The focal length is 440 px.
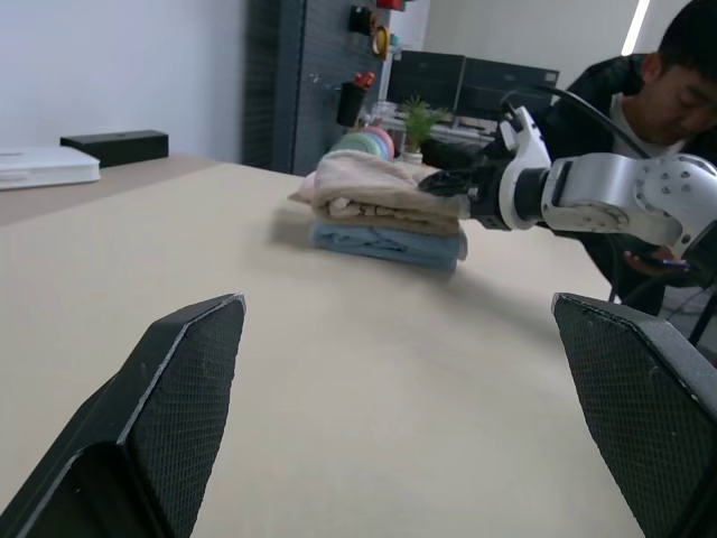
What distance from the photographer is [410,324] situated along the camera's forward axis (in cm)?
34.2

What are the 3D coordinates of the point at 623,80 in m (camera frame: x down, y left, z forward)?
(-0.373, -0.518, 0.857)

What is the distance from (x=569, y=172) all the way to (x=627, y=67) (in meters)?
0.692

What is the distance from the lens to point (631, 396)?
7.1 cm

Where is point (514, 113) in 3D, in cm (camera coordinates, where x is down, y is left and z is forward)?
(-14.7, -14.5, 41.1)

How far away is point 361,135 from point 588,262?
2.908 ft

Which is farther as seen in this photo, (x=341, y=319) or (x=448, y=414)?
(x=341, y=319)

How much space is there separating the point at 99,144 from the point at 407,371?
577 mm

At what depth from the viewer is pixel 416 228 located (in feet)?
1.497

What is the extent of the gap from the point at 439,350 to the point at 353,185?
0.205m

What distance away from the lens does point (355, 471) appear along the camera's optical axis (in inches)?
7.91

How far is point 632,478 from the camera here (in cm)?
7.2

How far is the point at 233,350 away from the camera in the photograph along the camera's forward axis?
3.66 inches

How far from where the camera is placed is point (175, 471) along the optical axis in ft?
0.214

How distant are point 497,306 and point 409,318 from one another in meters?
0.096

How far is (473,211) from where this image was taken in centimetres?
41.9

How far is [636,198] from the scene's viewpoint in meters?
0.322

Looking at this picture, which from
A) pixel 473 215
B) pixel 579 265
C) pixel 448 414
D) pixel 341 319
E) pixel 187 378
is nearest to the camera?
pixel 187 378

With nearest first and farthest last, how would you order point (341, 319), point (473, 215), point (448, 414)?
point (448, 414) < point (341, 319) < point (473, 215)

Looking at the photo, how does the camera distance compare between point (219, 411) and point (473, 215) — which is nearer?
point (219, 411)

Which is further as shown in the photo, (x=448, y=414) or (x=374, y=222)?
(x=374, y=222)

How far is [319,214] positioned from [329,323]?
169mm

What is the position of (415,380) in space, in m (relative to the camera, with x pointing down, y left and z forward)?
(0.069, -0.035, 0.275)
